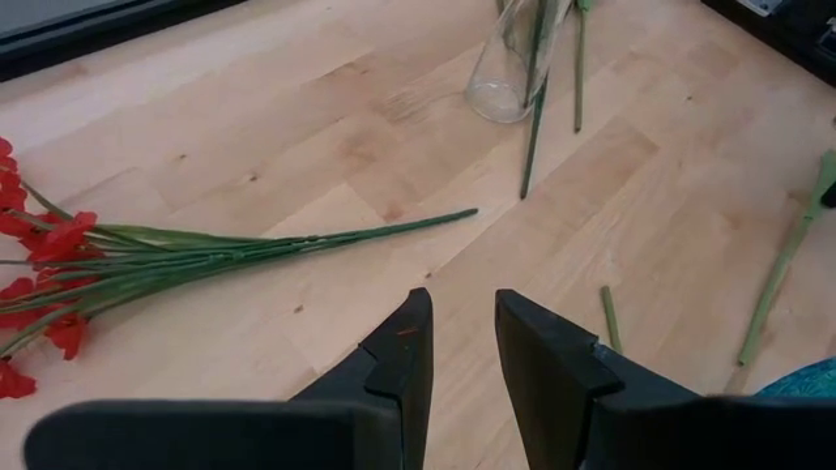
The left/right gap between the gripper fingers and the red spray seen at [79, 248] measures 20 centimetres to the left.
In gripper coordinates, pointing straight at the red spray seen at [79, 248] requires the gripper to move down.
